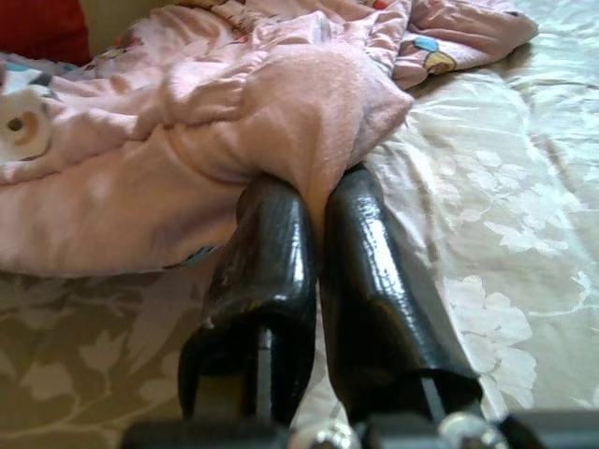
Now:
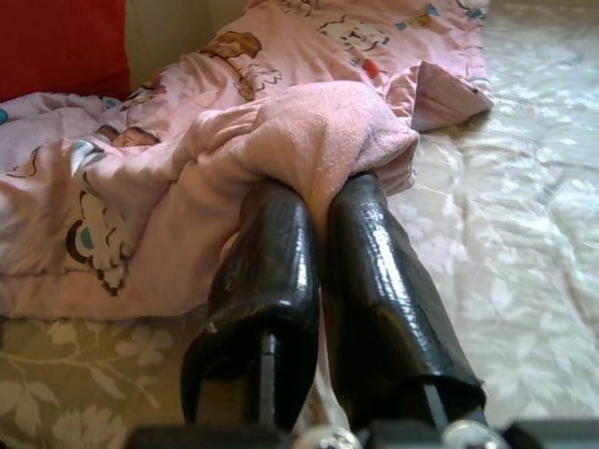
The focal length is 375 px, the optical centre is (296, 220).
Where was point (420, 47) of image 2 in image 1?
out of view
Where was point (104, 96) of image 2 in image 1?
[58, 61]
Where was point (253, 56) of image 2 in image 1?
[242, 3]
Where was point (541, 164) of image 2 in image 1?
out of view
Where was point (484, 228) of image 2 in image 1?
[586, 170]
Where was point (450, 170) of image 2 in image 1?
[516, 109]
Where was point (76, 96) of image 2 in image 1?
[20, 57]
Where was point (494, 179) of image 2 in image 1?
[571, 114]
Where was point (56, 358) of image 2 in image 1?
[42, 422]
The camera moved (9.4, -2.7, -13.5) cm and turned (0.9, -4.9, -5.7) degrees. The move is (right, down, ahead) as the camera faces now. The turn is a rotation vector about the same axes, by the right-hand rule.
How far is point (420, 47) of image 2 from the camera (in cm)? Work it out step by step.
Match in image 1: out of view, so can't triangulate
Depth: about 88.9 cm
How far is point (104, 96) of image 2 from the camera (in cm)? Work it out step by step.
Match in image 1: (58, 61)
Lens distortion: small
Corrected for the turn = (58, 61) rotated by (-0.9, 4.9, 5.7) degrees = (118, 55)
Parallax in y = 55 - 96 = -41 px
Pixels from centre = 55 - 220 = -165 px
Depth = (focal length * move down - pixels from centre * move ahead) / parallax = (375 * (-2.7) - (-165) * (-13.5)) / (-41) = (-1012.5 - 2227.5) / (-41) = -3240 / (-41) = 79.0 cm
